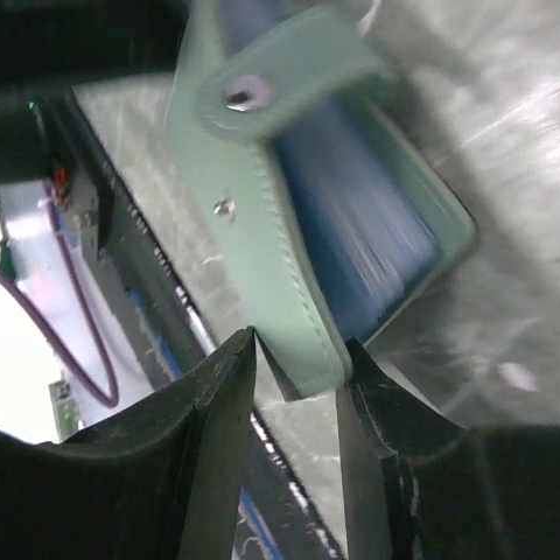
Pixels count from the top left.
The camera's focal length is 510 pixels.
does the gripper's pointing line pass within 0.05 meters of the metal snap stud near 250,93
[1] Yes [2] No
2
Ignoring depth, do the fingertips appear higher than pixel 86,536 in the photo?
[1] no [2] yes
2
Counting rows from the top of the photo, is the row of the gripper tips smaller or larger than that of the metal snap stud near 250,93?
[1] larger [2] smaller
1
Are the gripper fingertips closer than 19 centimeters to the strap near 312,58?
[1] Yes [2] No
1
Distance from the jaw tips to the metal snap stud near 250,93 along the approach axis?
14 millimeters
